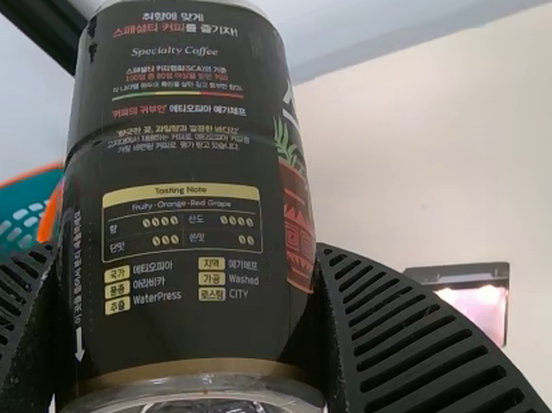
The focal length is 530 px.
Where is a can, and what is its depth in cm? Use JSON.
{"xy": [186, 252], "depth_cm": 9.7}
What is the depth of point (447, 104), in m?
0.368
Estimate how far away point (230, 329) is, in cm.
9.3
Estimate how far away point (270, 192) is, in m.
0.106
